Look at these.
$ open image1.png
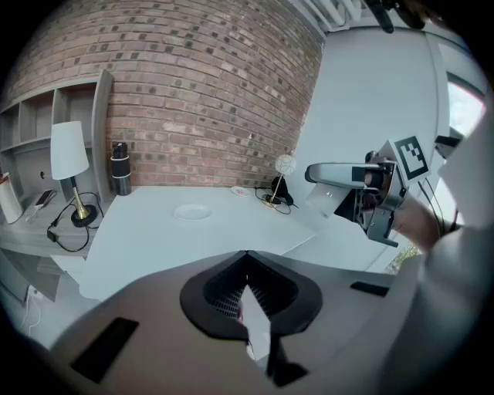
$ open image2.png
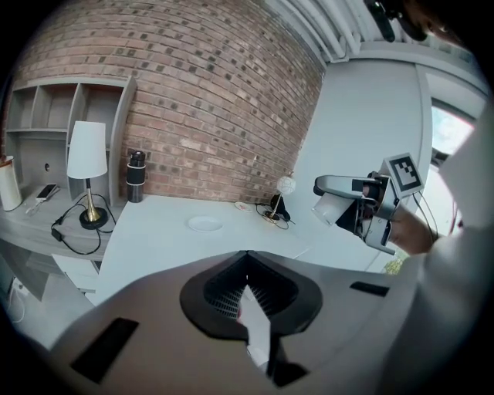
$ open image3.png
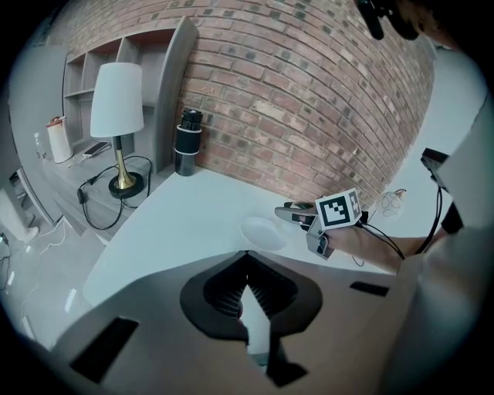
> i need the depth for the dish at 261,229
15.1 inches
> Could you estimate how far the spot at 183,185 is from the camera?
16.3 inches
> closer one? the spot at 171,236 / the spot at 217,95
The spot at 171,236
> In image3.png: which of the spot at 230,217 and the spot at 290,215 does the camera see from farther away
The spot at 230,217
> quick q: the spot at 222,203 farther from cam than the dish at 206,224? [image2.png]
Yes
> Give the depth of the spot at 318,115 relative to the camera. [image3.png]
15.1 inches
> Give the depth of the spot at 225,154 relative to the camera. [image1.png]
29.3 inches
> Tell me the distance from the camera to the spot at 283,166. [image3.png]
21.0 inches
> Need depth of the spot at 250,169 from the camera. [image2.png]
36.1 inches
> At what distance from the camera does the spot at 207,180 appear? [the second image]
30.1 inches
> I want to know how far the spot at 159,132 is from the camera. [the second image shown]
19.3 inches
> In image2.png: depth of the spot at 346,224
7.5 inches
